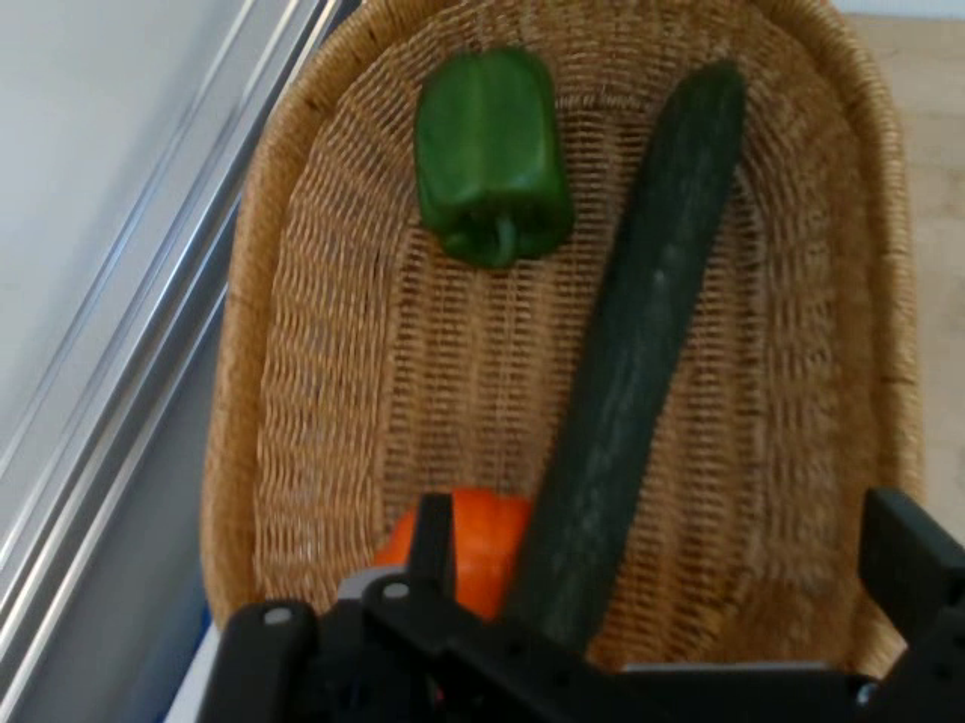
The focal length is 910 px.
How far does the bell pepper extend at its longest? A rough figure will do. Answer in a sentence.

I'd say 9 centimetres.

What gripper opening do I need for the bell pepper? A rough figure will do. Tell me briefly.

About 6 centimetres.

Between the basket and the tomato, what's closest to the camera? Answer in a sentence.

The tomato is closer to the camera.

How far are the bell pepper at x=490, y=154 and the cucumber at x=641, y=347 from each other? A rough figure will do. Tell me briefly.

About 10 centimetres.

